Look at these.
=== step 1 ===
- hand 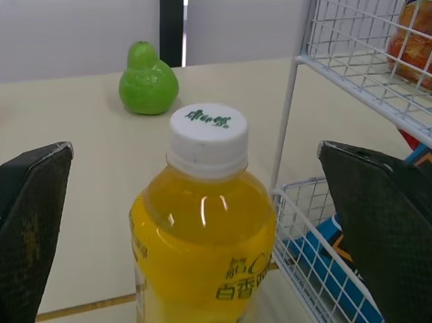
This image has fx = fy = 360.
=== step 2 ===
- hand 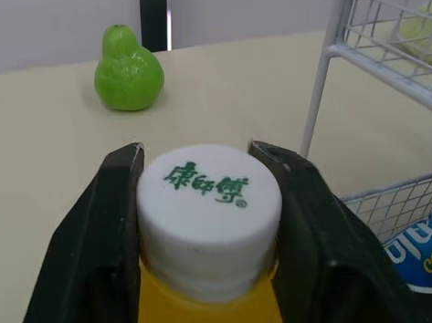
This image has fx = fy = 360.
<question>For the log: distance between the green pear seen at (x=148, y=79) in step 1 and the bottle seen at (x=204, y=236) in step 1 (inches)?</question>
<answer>12.3 inches</answer>
